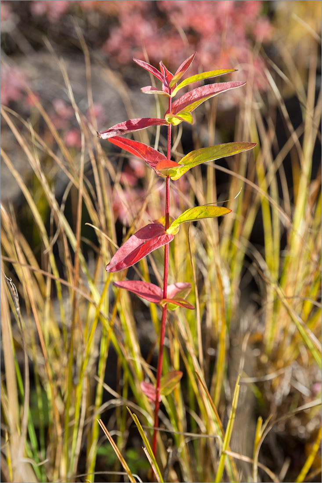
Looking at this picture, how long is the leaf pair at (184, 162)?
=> 3.8 in
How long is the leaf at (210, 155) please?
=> 2.3 in
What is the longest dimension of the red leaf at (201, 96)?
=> 2.2 in
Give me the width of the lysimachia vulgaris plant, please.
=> 4.0 in
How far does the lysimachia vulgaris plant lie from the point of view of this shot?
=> 11.0 in
